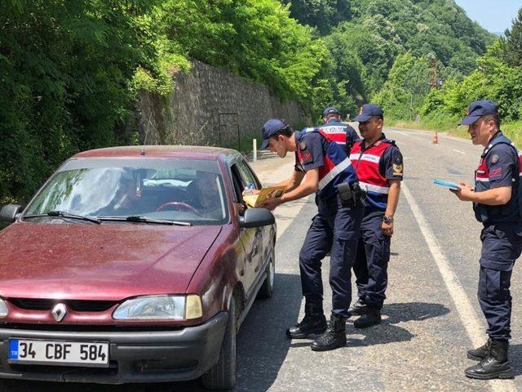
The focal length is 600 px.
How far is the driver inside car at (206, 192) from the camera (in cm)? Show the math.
Edges: (206, 171), (206, 217)
Physical size ~ 34.7 cm
Apparent size = 217 - 171 = 46 px
Distance = focal length * physical size / apparent size = 600 * 34.7 / 46 = 452.6 cm
